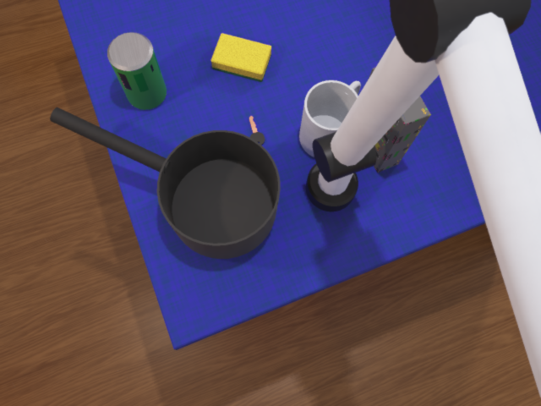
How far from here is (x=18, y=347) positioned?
4.408ft

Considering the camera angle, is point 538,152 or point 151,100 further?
point 151,100

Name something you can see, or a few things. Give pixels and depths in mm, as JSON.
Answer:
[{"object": "key", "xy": [255, 133], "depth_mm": 821}, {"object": "can", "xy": [137, 70], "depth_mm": 726}]

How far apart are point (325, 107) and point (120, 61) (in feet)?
1.05

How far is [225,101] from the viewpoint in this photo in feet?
2.77

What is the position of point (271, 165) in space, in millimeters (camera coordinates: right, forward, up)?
(2, 718, 54)

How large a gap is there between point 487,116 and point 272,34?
644 mm

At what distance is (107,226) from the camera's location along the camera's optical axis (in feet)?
4.77

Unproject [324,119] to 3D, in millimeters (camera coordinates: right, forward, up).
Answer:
(89, 831, 137)

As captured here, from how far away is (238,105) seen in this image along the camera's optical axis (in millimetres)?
841

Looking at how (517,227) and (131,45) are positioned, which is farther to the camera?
(131,45)

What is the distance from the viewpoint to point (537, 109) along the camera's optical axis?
0.85m

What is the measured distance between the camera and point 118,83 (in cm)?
85.0

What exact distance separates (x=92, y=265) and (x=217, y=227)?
2.575ft

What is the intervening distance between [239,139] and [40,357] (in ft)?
3.17

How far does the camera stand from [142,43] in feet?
2.40

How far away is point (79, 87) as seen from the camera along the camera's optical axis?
1.60 meters
